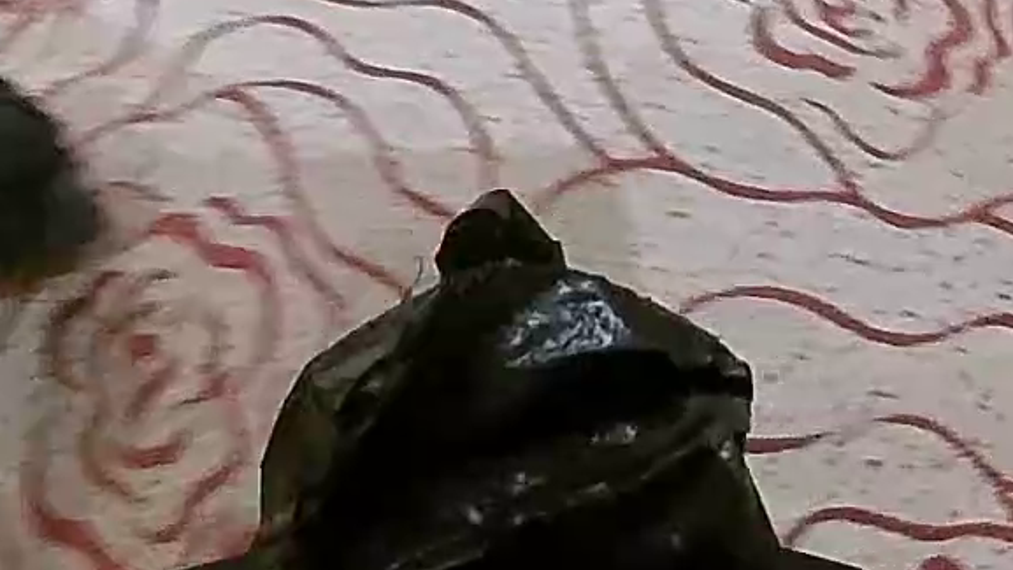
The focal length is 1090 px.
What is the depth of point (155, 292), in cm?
16.9
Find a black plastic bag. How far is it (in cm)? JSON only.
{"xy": [510, 477], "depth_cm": 8.4}
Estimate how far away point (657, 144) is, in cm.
17.9
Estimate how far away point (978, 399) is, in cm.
14.0
